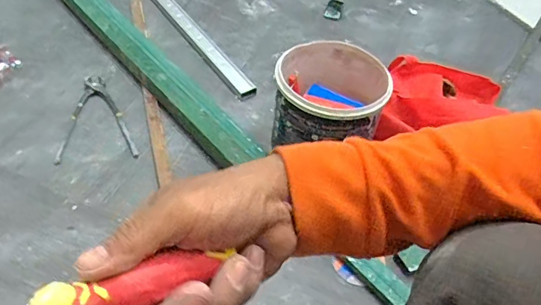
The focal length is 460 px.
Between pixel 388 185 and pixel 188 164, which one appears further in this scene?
pixel 188 164

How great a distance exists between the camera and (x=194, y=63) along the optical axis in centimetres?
104.4

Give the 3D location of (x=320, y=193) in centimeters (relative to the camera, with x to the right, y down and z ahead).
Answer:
(3.1, 2.5, 27.9)

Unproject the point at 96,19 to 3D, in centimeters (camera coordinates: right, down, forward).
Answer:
(-40.0, -30.4, 104.5)

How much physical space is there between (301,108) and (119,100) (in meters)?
0.424

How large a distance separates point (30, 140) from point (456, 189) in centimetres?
77.5

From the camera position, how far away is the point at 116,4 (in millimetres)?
1193

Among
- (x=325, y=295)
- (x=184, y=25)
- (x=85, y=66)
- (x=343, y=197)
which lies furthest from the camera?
(x=184, y=25)

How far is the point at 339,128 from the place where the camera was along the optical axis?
0.693 meters

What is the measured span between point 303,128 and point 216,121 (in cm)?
20.0

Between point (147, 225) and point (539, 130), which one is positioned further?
point (539, 130)

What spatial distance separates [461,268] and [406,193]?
0.175 ft

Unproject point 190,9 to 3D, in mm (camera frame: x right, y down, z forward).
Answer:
(-209, -372, 1185)

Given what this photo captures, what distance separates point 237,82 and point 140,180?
304 millimetres

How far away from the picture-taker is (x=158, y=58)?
959 mm

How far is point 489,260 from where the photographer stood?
0.882 ft

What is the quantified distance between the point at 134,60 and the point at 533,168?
32.19 inches

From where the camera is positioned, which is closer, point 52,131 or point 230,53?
point 52,131

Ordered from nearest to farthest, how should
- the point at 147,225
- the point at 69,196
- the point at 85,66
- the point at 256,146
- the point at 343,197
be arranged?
1. the point at 147,225
2. the point at 343,197
3. the point at 69,196
4. the point at 256,146
5. the point at 85,66

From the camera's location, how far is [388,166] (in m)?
0.288

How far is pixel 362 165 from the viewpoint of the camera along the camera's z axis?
285mm

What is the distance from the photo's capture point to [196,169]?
2.655 ft

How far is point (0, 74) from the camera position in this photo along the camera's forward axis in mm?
927
